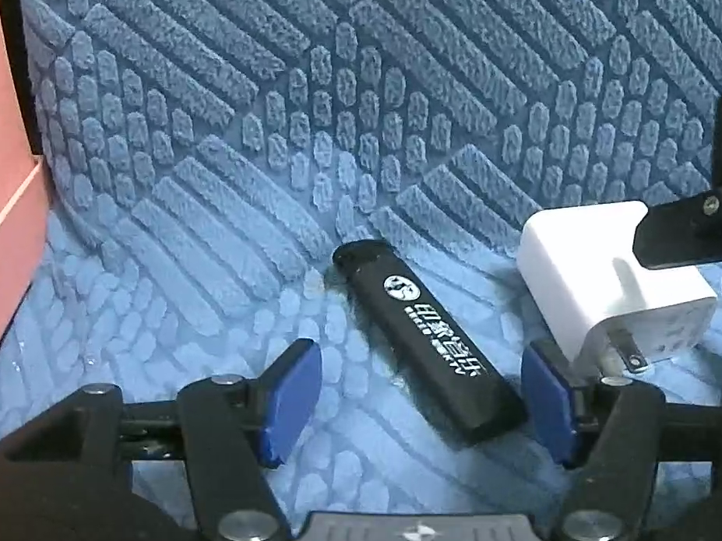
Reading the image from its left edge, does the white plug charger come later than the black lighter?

yes

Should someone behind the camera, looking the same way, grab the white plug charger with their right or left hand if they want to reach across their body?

left

